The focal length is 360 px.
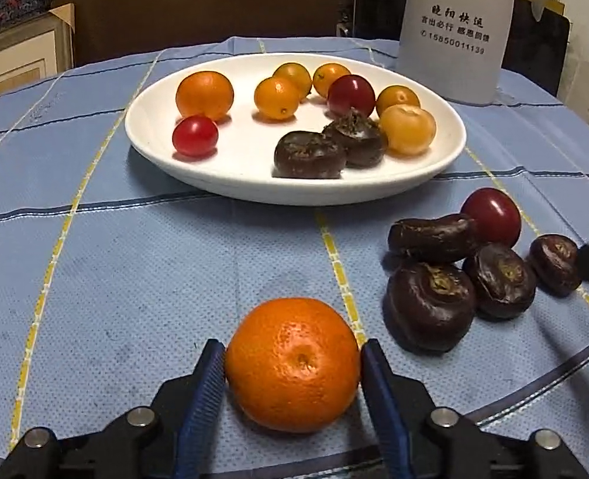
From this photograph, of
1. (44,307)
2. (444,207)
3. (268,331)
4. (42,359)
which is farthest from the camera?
(444,207)

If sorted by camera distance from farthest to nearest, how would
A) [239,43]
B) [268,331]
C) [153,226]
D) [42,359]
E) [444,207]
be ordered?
1. [239,43]
2. [444,207]
3. [153,226]
4. [42,359]
5. [268,331]

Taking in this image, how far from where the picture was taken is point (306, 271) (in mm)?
178

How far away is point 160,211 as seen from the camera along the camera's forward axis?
207mm

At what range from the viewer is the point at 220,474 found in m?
0.107

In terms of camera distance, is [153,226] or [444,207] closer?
[153,226]

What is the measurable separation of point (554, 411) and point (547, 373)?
0.021 metres

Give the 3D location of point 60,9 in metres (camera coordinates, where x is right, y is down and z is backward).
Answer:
(-0.688, -0.700, -0.736)

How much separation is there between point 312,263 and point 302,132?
8.6 cm

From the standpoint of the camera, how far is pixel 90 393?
0.404 feet

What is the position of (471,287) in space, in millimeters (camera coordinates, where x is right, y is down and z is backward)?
(81, 21, -150)

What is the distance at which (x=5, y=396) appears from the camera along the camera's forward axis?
0.372ft

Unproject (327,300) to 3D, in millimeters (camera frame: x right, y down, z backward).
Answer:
(16, 28, -165)

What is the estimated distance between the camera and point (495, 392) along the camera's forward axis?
13.2cm

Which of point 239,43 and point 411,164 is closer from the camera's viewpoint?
point 411,164

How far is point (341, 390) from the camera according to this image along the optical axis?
100 mm

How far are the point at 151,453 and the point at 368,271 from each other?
0.139 m

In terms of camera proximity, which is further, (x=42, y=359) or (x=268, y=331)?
(x=42, y=359)

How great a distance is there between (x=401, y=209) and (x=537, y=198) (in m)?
0.136

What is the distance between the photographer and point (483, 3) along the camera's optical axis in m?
0.301

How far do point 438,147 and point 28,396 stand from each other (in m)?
0.295

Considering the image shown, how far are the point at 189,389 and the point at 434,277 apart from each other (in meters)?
0.116

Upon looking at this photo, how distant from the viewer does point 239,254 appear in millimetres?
184
